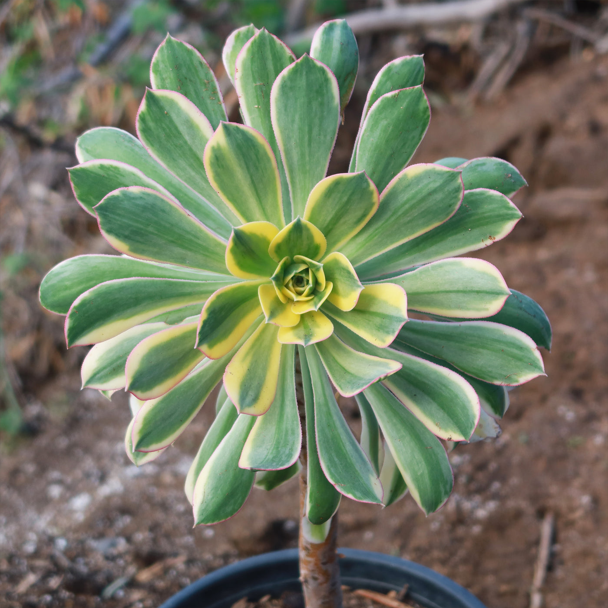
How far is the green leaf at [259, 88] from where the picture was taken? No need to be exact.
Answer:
About 0.42 m
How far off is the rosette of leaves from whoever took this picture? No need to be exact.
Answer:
About 0.42 m
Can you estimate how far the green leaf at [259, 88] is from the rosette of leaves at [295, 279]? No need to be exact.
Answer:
About 0.10 m
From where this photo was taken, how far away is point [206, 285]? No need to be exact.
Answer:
About 0.42 m
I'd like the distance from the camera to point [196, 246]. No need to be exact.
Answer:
About 0.42 m
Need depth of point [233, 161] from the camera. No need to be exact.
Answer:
About 0.40 m
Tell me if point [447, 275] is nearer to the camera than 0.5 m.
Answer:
Yes
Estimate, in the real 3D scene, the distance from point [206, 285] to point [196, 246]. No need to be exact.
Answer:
About 0.02 m
